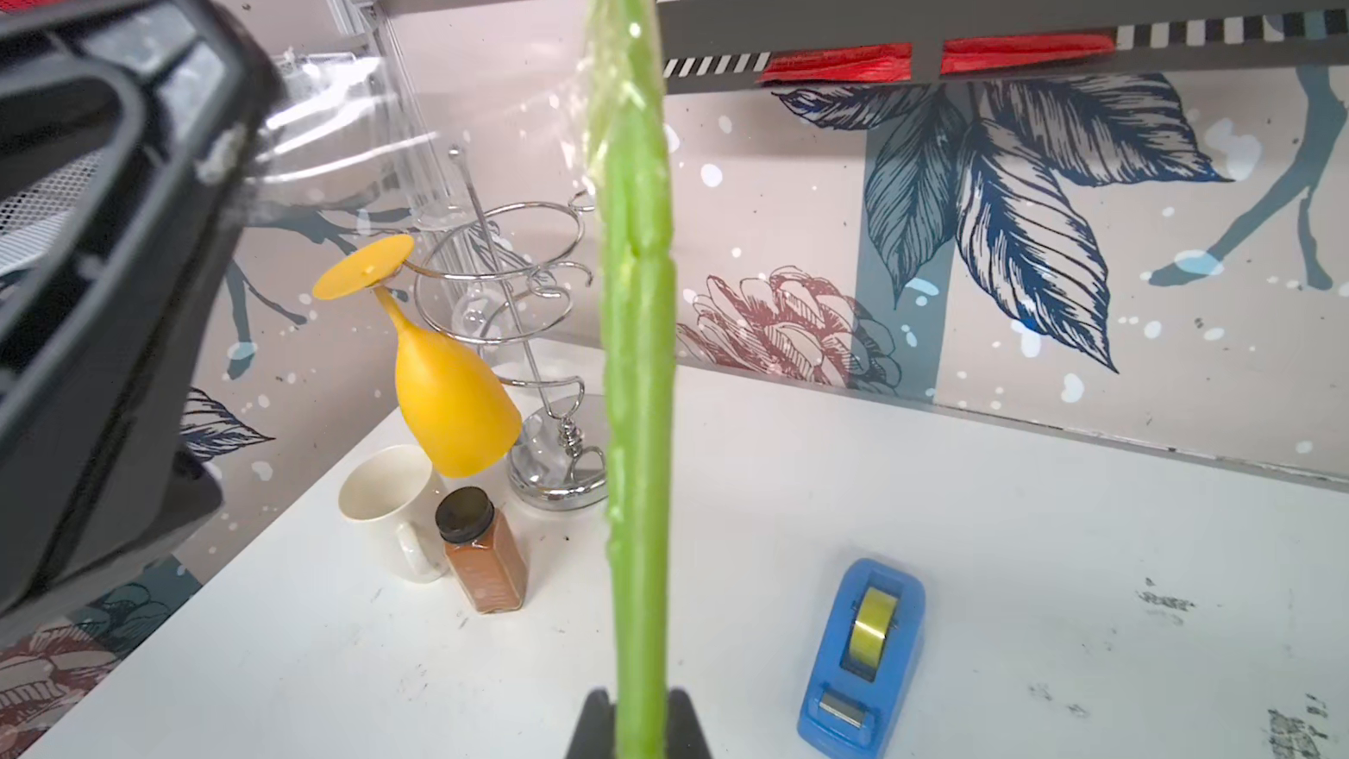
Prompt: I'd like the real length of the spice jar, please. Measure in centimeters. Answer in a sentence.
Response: Taking its longest dimension, the spice jar measures about 10.9 cm.

